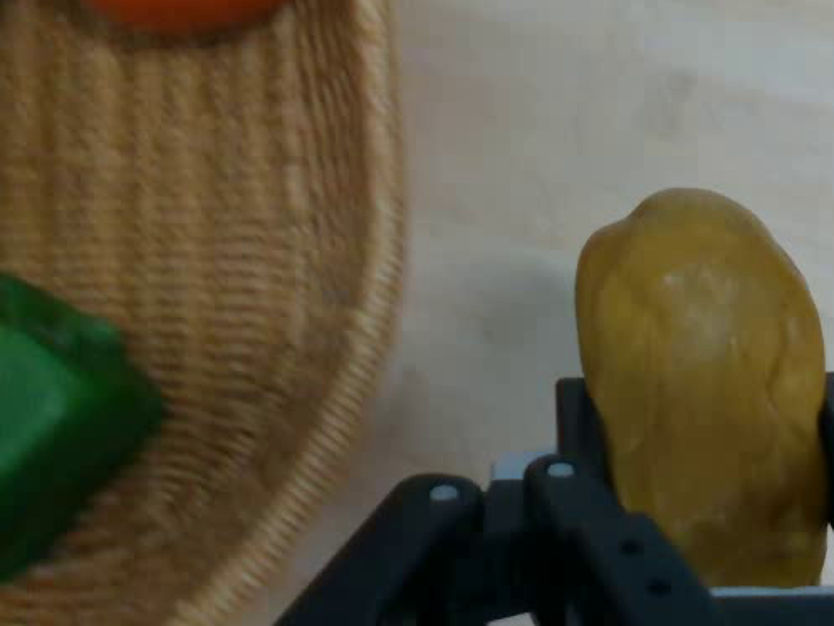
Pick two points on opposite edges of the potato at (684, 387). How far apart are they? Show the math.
Real size ≈ 4.1 cm
Opposite edges: (588, 387), (824, 387)
Size in the image = 824 - 588 = 236 px
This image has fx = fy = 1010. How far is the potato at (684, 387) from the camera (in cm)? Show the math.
Distance = focal length · real size / size in the image = 1010 · 4.1 / 236 = 17.5 cm
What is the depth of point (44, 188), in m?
0.339
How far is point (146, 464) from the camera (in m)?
0.313
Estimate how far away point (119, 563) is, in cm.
30.6
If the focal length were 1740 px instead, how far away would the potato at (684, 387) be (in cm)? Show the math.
Distance = focal length · real size / size in the image = 1740 · 4.1 / 236 = 30.2 cm
